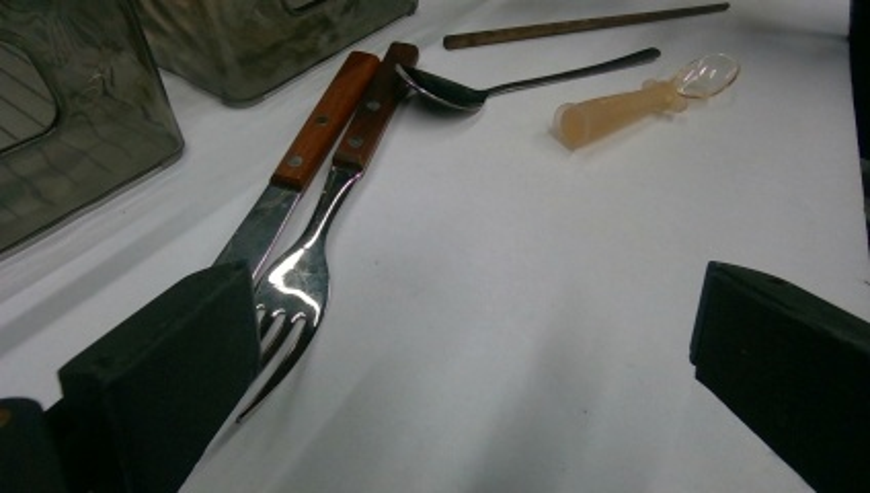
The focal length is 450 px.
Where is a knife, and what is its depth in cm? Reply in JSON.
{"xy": [251, 241], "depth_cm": 15.2}
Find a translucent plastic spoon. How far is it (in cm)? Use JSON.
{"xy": [587, 120], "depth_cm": 20.1}
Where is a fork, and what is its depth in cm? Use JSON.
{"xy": [292, 294], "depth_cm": 14.3}
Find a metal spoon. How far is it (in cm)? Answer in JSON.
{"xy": [462, 97], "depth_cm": 21.5}
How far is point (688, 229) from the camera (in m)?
0.187
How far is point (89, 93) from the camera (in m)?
0.137
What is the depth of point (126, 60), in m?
0.143
